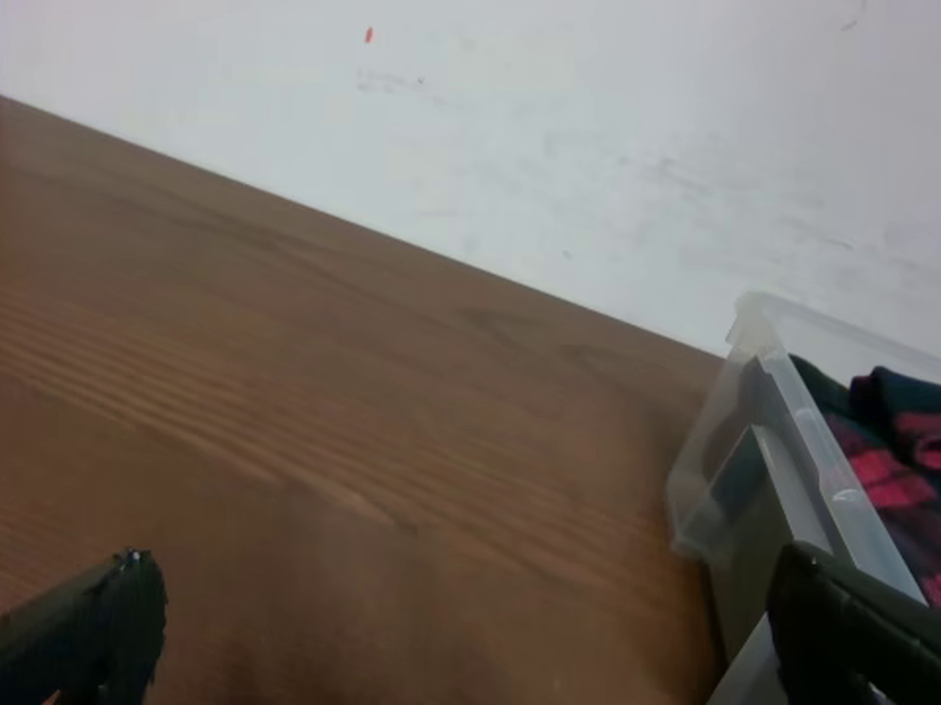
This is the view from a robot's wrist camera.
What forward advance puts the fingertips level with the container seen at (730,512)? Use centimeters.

about 19.4 centimeters

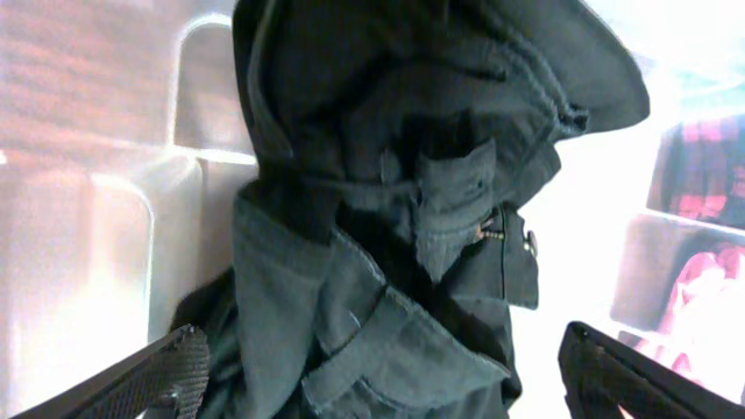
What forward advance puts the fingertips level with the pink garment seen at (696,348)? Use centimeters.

about 18.8 centimeters

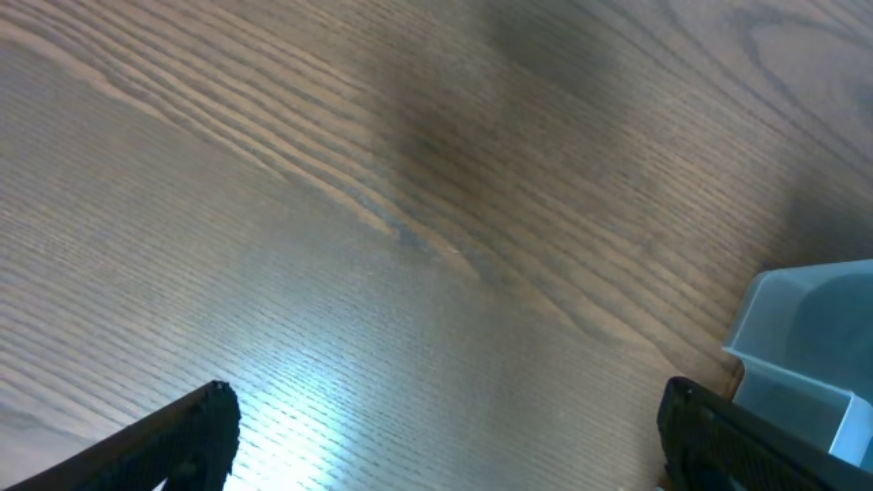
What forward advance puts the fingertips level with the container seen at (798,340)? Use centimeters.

about 12.0 centimeters

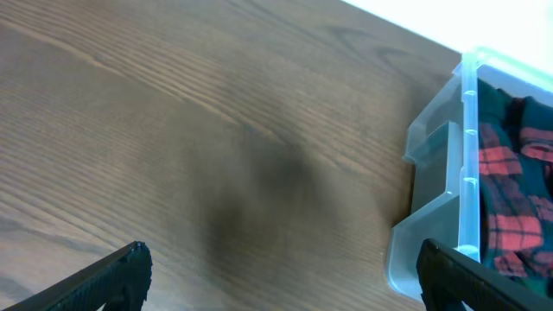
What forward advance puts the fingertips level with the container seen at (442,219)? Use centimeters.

about 12.7 centimeters

